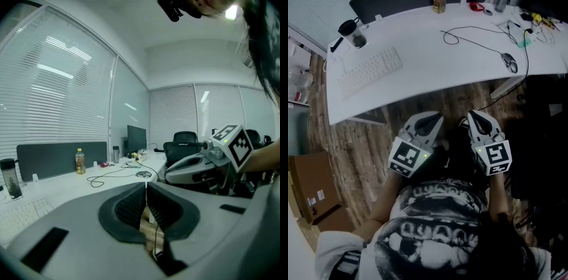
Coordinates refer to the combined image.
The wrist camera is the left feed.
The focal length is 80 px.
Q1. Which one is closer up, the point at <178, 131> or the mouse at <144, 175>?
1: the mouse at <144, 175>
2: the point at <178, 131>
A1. 1

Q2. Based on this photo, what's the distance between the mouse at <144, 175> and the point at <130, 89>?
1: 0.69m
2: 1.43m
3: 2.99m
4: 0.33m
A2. 2

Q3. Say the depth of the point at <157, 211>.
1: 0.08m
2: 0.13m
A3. 1

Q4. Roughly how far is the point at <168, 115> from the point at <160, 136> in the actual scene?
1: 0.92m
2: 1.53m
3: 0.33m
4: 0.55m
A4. 4

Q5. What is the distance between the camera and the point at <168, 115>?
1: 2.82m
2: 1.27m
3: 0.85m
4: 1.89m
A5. 4

